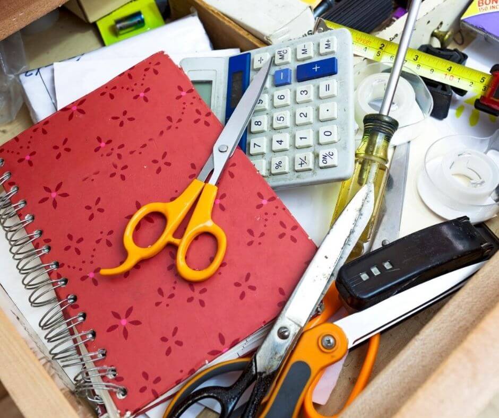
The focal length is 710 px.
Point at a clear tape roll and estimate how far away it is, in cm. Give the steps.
Location: (402, 102)
Opposite edges: (353, 75), (424, 120)
Apparent size = √((424 - 353)² + (120 - 75)²) = 84 px
Real size ≈ 6.1 cm
Depth = focal length × real size / apparent size = 710 × 6.1 / 84 = 51.6 cm
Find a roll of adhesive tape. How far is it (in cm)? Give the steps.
Location: (378, 92)
Opposite edges: (355, 93), (417, 104)
Apparent size = √((417 - 355)² + (104 - 93)²) = 63 px
Real size ≈ 4.6 cm
Depth = focal length × real size / apparent size = 710 × 4.6 / 63 = 51.8 cm
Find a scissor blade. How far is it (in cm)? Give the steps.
Location: (316, 279)
Opposite edges: (260, 372), (372, 185)
Apparent size = √((372 - 260)² + (372 - 185)²) = 218 px
Real size ≈ 12.5 cm
Depth = focal length × real size / apparent size = 710 × 12.5 / 218 = 40.7 cm
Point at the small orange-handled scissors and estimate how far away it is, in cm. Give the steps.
Location: (190, 198)
Opposite edges: (122, 272), (272, 61)
Apparent size = √((272 - 122)² + (272 - 61)²) = 259 px
Real size ≈ 15.7 cm
Depth = focal length × real size / apparent size = 710 × 15.7 / 259 = 43.0 cm
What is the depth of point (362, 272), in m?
0.42
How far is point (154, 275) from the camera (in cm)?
42.6
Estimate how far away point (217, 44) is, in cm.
57.2
